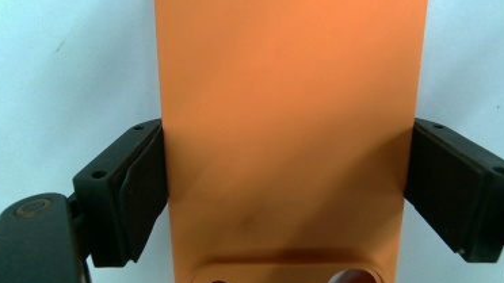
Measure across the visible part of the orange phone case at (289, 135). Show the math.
True size ~ 6.9 cm
Opposite edges: (164, 135), (409, 135)
Apparent size = 409 - 164 = 245 px
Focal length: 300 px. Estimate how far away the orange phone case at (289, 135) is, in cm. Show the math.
Distance = focal length * true size / apparent size = 300 * 6.9 / 245 = 8.4 cm
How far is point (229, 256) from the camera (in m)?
0.090
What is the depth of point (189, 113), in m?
0.081
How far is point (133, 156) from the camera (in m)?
0.071
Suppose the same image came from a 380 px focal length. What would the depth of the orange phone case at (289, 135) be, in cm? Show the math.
Distance = focal length * true size / apparent size = 380 * 6.9 / 245 = 10.7 cm
